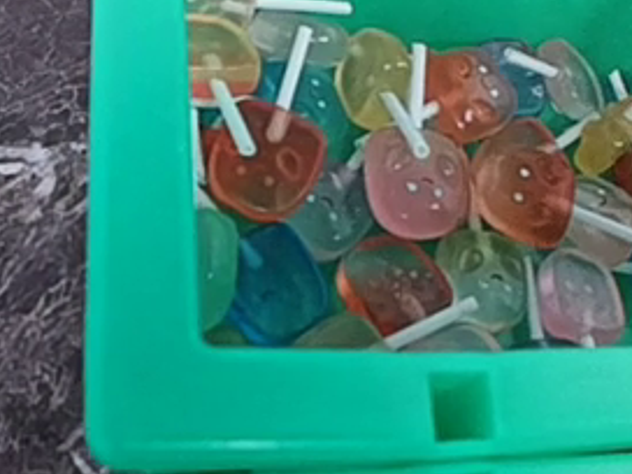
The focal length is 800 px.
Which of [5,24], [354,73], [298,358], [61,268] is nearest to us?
[298,358]

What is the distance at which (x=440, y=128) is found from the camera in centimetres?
17.5

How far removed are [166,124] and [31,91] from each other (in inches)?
6.33

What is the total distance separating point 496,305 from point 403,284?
0.021 m

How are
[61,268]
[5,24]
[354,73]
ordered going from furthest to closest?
[5,24] → [61,268] → [354,73]

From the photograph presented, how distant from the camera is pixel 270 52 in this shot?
0.165m

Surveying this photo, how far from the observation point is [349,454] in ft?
0.236

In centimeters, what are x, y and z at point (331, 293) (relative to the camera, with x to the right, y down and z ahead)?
(0.3, 1.1, 15.5)

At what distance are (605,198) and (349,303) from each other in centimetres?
7.2

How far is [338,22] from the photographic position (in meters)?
0.181

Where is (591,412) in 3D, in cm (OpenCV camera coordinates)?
(3.1, 1.8, 8.4)

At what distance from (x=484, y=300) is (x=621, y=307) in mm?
35

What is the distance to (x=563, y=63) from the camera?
19.2cm

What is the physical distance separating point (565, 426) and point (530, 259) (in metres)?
0.092

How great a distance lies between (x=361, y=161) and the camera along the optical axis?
0.164 m

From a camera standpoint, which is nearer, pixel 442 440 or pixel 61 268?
pixel 442 440

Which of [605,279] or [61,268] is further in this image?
[61,268]

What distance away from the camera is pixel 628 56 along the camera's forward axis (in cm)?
20.2

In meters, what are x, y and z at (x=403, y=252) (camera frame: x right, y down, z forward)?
(0.018, 0.003, 0.163)

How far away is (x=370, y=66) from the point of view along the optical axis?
6.81 inches

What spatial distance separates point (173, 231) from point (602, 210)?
13.3cm

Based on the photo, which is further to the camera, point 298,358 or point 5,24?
point 5,24

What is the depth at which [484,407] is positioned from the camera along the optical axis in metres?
0.080
